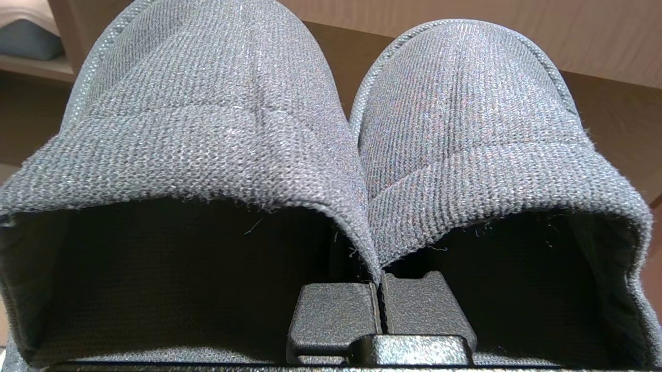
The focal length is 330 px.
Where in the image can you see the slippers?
(331,135)

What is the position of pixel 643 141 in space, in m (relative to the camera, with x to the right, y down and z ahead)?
(0.666, -0.097, 0.713)

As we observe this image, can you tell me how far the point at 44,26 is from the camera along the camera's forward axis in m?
0.620

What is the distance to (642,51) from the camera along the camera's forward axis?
51.0 cm

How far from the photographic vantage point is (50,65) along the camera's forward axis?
0.638 metres

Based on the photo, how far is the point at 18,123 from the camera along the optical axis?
101.2 cm

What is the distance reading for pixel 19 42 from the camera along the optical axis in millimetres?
628

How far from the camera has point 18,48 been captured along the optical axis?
0.634 metres

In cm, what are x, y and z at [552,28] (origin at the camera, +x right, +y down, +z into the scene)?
(32.9, -23.9, 49.8)

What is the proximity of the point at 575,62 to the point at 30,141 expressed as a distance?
1337 millimetres

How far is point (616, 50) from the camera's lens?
510 mm

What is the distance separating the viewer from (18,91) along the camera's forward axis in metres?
1.124
